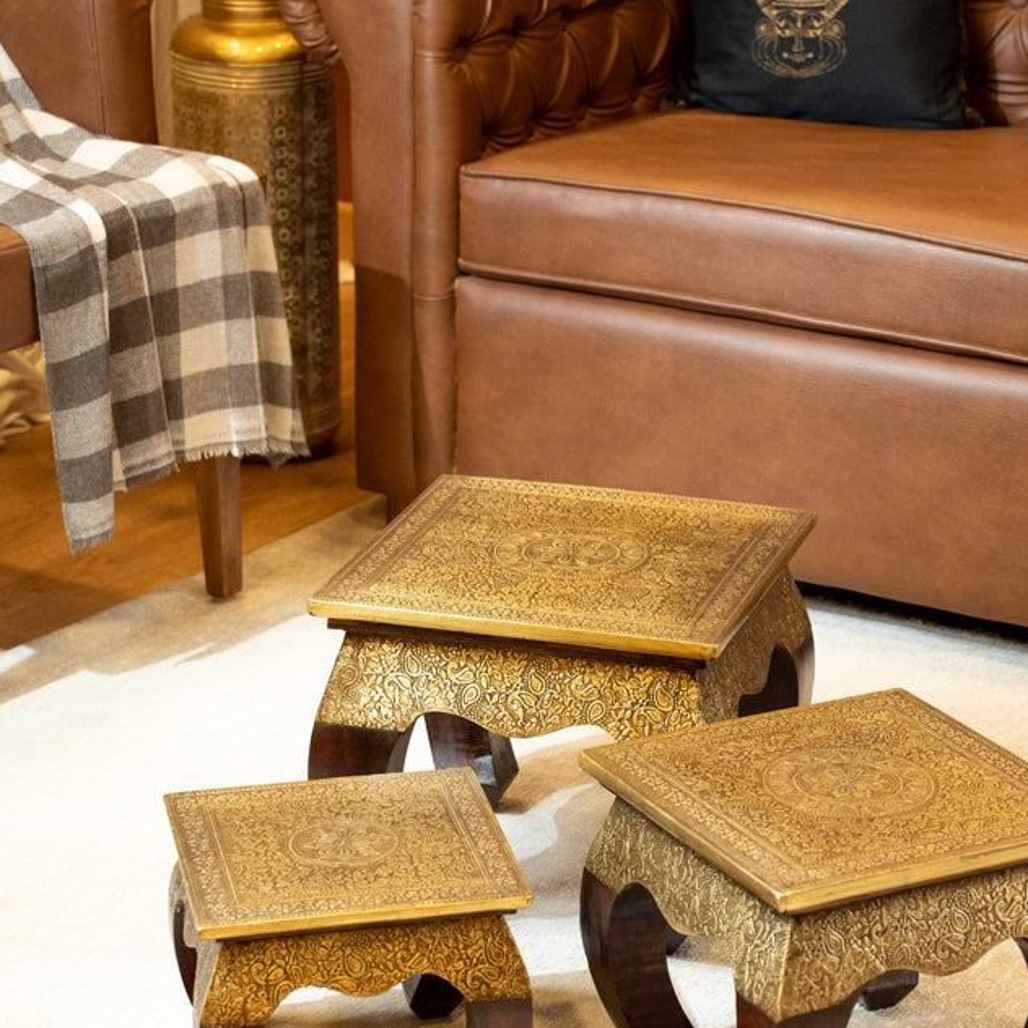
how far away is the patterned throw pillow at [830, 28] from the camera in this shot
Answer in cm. 412
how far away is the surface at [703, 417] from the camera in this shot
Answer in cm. 391
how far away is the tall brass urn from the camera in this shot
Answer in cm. 428
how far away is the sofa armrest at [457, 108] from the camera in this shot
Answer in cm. 394
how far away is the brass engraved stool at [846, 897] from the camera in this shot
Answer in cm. 275
